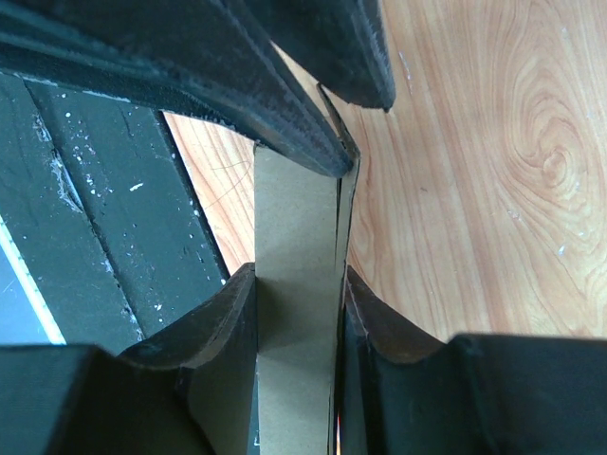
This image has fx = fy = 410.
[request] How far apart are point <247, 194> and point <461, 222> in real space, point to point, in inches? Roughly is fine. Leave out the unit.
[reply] 4
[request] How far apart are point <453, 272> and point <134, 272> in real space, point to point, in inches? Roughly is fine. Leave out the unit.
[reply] 7
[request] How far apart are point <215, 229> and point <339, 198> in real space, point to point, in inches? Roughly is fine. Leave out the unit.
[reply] 5
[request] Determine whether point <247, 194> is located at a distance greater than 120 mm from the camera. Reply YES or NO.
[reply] YES
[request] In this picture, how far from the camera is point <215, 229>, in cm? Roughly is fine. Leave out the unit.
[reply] 22
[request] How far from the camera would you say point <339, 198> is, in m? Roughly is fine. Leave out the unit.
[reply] 0.11
